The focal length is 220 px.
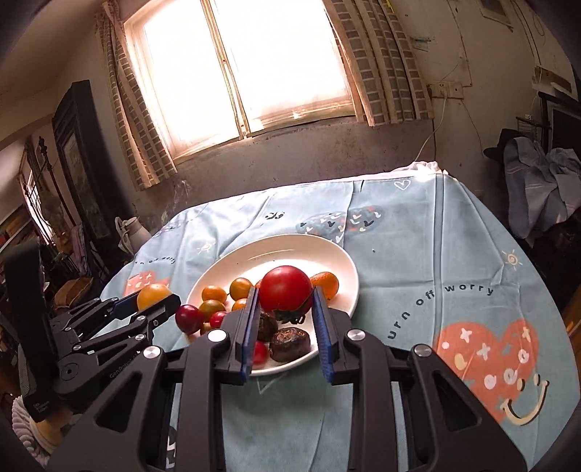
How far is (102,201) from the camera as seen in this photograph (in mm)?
1153

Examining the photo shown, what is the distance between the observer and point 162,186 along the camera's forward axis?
1.245 meters

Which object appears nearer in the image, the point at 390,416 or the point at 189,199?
the point at 390,416

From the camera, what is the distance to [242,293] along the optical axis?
299 mm

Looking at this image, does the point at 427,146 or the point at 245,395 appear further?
the point at 427,146

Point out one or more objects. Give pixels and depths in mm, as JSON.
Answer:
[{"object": "red tomato", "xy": [286, 289], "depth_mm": 109}, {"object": "orange", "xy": [153, 295], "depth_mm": 173}]

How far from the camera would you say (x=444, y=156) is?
83.3 centimetres

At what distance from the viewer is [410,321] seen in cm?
21.5

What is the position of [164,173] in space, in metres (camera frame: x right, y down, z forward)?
(-0.689, -0.362, 1.076)

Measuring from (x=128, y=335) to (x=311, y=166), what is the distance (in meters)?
1.049

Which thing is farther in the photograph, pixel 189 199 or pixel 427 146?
pixel 189 199

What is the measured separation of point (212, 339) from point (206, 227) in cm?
54.6

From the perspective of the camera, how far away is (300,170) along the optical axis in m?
1.072

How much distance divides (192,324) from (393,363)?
25.1cm

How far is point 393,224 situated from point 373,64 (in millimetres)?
654

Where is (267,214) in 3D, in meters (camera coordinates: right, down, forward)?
(-0.051, -0.058, 0.558)

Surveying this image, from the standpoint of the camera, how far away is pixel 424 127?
31.38 inches

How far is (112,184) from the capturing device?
48.85 inches
